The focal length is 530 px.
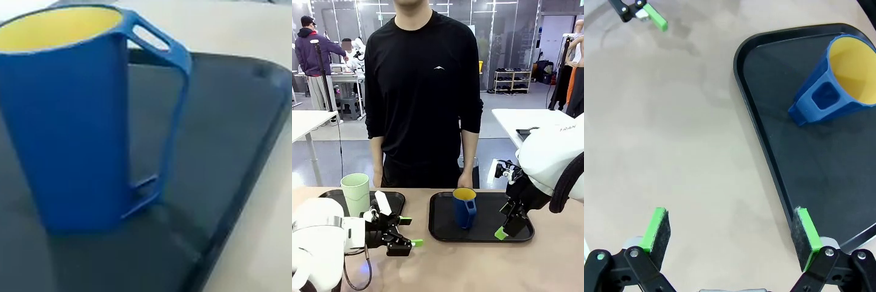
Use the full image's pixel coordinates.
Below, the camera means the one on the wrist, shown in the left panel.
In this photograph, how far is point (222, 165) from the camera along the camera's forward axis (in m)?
0.355

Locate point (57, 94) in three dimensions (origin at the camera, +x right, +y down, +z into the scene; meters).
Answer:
(-0.042, -0.026, 0.254)

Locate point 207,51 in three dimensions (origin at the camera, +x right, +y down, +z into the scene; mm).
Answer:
(64, -99, 544)

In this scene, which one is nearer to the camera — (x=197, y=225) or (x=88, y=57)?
(x=88, y=57)

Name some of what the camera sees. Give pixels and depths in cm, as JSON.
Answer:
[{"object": "mug", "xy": [82, 117], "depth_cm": 26.5}]

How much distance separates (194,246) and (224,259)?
1.8 cm

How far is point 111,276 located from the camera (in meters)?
0.275

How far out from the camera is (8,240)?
312 millimetres

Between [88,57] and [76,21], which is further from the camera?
[76,21]

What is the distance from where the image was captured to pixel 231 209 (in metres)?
0.307

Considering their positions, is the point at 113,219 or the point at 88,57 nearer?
the point at 88,57

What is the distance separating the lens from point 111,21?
0.275 meters

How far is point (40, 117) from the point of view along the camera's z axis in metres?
0.262

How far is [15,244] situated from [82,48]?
13.1 centimetres

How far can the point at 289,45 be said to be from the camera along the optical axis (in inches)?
21.50

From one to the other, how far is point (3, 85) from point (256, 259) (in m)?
0.162

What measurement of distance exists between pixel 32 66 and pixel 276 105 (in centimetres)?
23.5

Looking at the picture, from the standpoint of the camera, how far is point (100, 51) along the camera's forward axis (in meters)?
0.249
